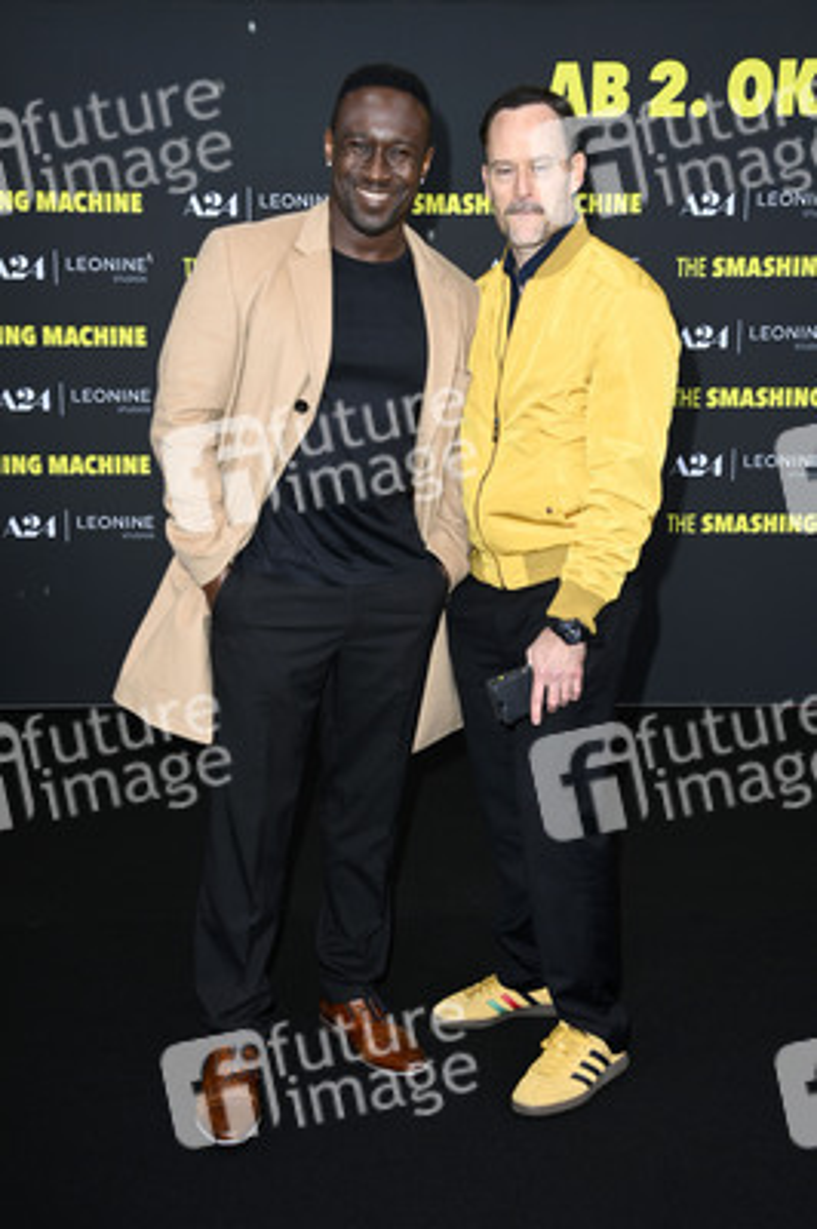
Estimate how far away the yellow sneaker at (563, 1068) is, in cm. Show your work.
Edges: (579, 1029), (525, 1116)
Actual size across the line of sight ≈ 19.1 cm
Size in the image = √((579 - 525)² + (1116 - 1029)²) = 102 px
Focal length ≈ 1540 px
Distance from the camera = focal length × actual size / size in the image = 1540 × 19.1 / 102 = 288.4 cm
